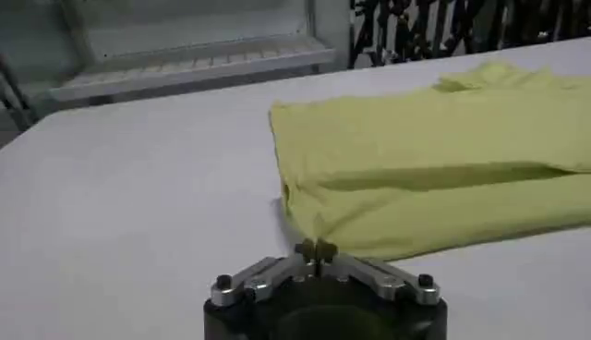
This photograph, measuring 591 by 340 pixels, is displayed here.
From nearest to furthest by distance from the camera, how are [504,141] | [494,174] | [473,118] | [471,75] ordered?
1. [494,174]
2. [504,141]
3. [473,118]
4. [471,75]

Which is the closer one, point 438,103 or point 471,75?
point 438,103

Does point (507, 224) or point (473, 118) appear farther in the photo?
point (473, 118)

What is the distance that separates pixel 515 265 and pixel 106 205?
0.344m

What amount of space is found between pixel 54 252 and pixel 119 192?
0.266ft

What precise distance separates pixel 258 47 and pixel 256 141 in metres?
0.914

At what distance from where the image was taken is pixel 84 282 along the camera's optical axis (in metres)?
0.218

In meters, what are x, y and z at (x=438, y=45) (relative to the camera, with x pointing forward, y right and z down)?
(1.225, 0.574, -0.518)

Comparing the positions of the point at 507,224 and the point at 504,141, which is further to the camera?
the point at 504,141

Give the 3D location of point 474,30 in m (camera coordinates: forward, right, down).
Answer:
(1.356, 0.798, -0.641)

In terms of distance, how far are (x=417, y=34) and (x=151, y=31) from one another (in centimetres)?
105.9

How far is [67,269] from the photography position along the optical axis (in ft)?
0.753

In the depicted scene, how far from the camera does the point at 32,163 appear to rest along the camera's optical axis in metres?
0.380

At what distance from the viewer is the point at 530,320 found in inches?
6.75

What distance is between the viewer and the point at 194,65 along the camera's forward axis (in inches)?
40.53

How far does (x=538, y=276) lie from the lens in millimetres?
194

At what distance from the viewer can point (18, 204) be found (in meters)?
0.306

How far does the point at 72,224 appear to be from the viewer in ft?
0.900

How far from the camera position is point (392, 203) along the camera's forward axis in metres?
0.263

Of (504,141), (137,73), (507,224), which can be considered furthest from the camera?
(137,73)

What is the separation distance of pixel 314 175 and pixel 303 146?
6.5 cm

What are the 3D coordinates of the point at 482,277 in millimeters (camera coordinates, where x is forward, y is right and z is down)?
(197, 121, 67)

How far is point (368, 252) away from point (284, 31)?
4.201 feet
